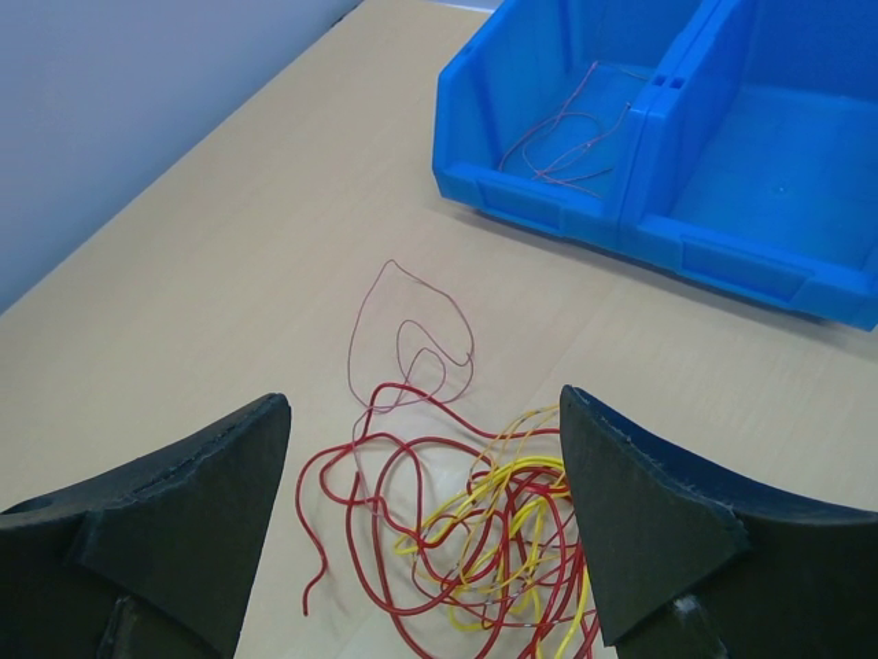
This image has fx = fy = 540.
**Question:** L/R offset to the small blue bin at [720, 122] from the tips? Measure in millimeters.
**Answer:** 232 mm right

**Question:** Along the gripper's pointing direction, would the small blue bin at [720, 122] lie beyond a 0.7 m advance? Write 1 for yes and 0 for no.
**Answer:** 0

